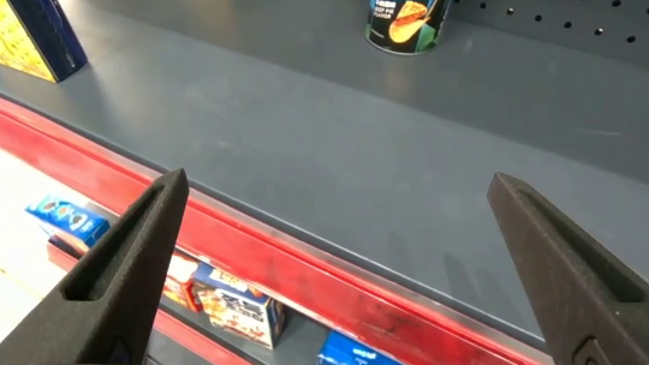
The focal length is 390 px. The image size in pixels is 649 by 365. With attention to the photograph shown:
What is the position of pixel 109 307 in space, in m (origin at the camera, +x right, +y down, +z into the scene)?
(-0.041, 0.024, 0.072)

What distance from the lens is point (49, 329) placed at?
6.6 centimetres

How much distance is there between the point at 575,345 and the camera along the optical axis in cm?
8.6

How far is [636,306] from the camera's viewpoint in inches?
3.11

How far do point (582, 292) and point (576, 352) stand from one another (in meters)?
0.014

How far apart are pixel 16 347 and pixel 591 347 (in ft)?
0.355

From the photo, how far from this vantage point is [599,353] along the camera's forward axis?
0.078 m

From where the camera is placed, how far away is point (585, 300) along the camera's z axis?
0.083 meters

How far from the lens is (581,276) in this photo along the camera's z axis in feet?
0.283

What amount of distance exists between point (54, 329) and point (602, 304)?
0.342 ft

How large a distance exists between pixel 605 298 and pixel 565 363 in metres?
0.020

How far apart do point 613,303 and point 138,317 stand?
99 mm

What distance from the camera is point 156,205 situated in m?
0.102

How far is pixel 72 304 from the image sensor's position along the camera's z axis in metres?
0.071

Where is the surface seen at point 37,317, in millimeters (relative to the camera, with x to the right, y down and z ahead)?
(-52, 24, 68)

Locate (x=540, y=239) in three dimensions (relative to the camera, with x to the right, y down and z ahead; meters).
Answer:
(0.055, 0.015, 0.101)

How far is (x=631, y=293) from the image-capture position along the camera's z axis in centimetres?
8.4
